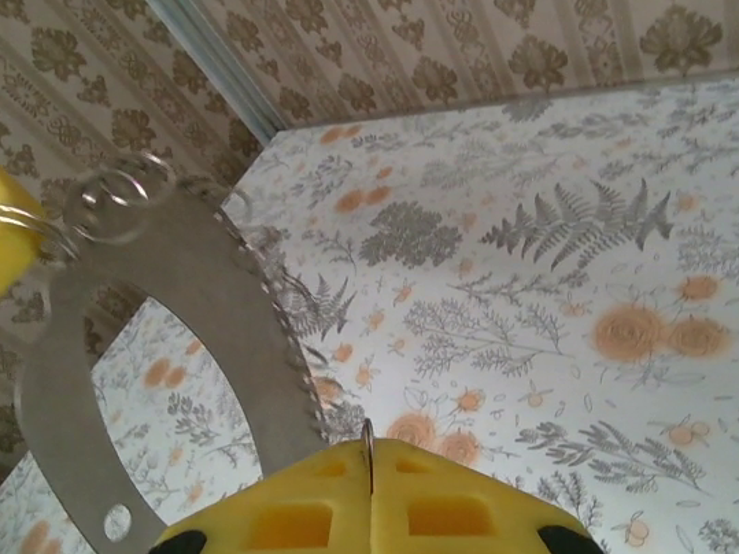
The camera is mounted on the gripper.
Q1. What's the z-distance of the spot at pixel x=273, y=490 from the camera?
a. 0.152m
b. 0.074m
A1. b. 0.074m

Q2. Can you tell how much farther the camera is from the spot at pixel x=147, y=69 than from the spot at pixel x=487, y=246?
a. 0.296m
b. 0.136m
A2. a. 0.296m

Q3. At what distance from the camera does the spot at pixel x=416, y=10 appear?
a. 0.179m
b. 0.332m
c. 1.136m
d. 0.614m
A3. d. 0.614m

Q4. For this image, is the spot at pixel x=247, y=206 less than 1.6m away from the camera?
a. Yes
b. No
A4. a. Yes

Q5. From the camera, how far is the spot at pixel x=727, y=491?
a. 0.088m
b. 0.288m
c. 0.523m
d. 0.159m
A5. b. 0.288m

Q6. Can you tell how far the spot at pixel x=709, y=48 is from the camera?
a. 0.489m
b. 1.051m
A6. a. 0.489m

